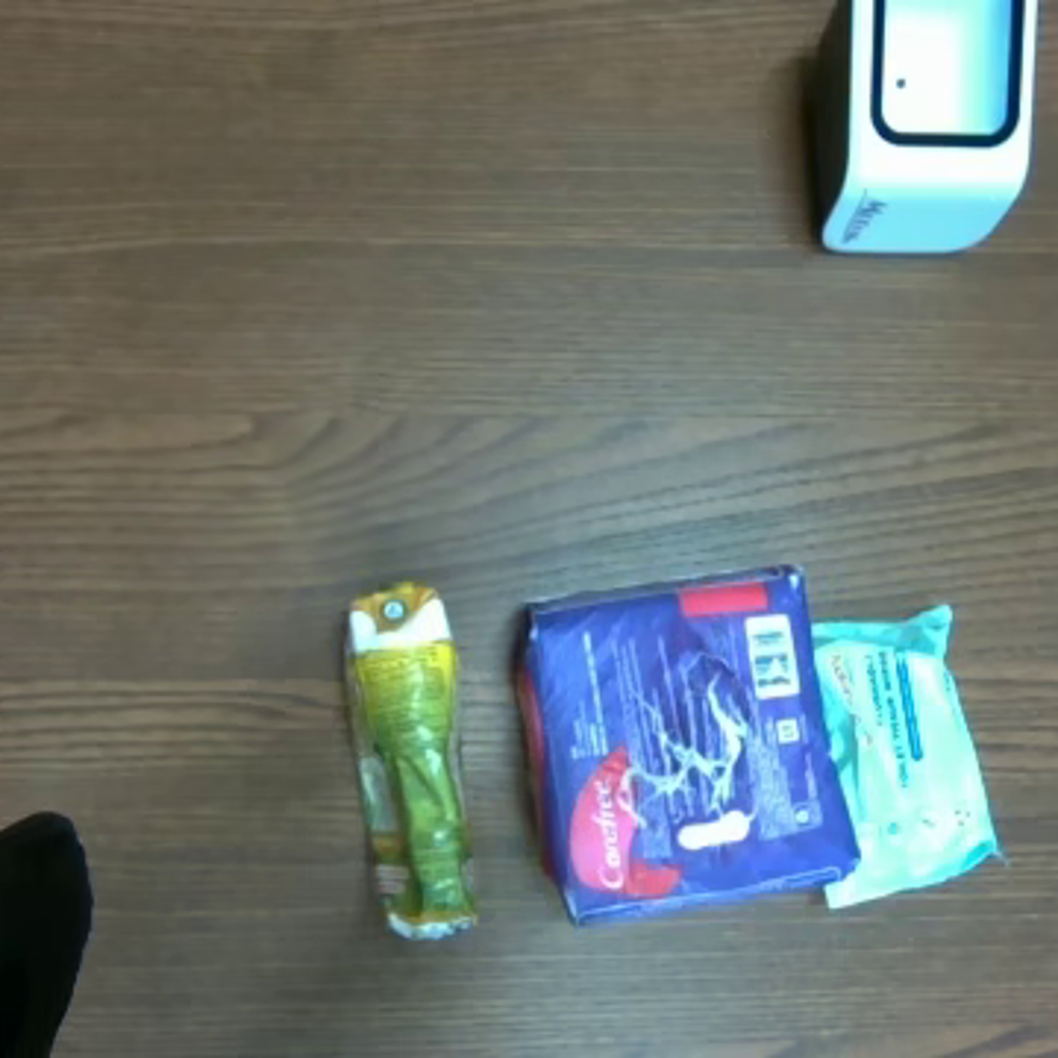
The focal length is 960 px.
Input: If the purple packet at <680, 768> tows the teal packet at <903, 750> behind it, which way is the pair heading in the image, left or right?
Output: Left.
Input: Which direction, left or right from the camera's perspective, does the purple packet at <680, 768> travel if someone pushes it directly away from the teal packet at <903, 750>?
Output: Left.
